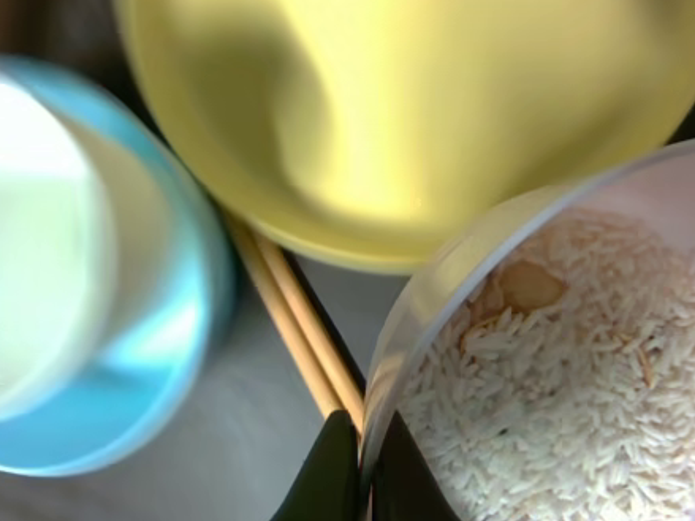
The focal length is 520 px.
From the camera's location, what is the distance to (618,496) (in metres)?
0.117

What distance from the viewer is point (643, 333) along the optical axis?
0.116 meters

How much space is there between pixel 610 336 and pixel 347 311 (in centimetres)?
9.1

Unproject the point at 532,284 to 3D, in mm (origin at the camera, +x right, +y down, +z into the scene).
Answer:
(41, 5, 114)

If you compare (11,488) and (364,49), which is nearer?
(364,49)

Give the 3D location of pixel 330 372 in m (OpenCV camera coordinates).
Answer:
(-0.006, 0.040, 0.182)

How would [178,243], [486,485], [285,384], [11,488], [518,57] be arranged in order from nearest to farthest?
[486,485], [178,243], [518,57], [285,384], [11,488]

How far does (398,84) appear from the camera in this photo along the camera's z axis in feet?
0.569

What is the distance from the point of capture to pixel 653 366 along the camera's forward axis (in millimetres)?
116

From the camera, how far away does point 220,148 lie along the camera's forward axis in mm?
176

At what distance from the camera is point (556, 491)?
115mm

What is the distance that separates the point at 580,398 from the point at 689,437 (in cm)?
2.9

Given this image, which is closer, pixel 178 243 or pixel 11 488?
pixel 178 243

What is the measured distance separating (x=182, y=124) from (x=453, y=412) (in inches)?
4.93

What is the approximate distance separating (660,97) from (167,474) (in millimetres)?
215

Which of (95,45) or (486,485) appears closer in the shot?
(486,485)

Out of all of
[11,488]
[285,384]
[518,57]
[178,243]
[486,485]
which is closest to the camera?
[486,485]

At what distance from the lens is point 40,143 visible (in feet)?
0.356

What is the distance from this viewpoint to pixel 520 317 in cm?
11.5

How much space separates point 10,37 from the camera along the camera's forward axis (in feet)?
0.662

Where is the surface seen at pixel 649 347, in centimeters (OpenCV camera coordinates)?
(6.9, 2.0, 11.6)

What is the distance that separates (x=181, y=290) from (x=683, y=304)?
12.9 cm

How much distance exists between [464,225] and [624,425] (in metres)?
0.073
